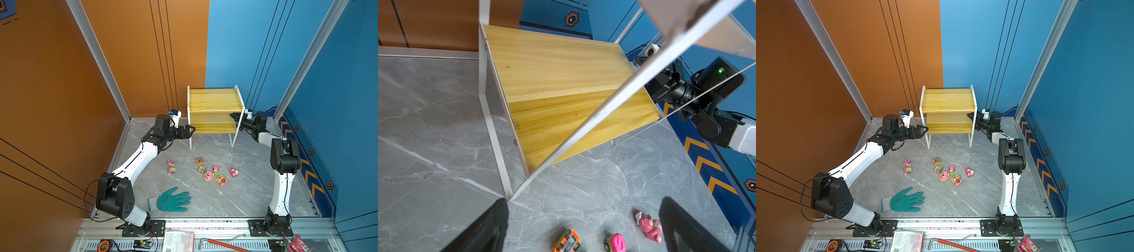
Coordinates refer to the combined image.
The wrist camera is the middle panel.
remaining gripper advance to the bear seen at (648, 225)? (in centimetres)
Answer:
I'd say 15.9 centimetres.
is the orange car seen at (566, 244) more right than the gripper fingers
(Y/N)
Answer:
N
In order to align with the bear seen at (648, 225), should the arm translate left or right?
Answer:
Right!
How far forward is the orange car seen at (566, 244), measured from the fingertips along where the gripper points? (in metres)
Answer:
Estimated 0.090 metres.
